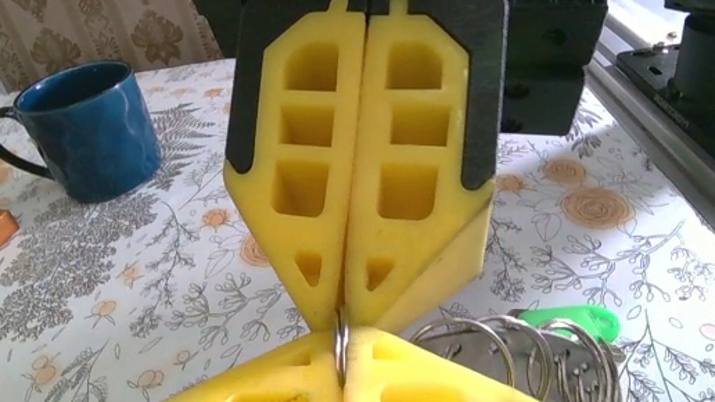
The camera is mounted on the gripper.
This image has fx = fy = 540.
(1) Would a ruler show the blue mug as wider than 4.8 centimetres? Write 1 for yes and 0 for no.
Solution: 1
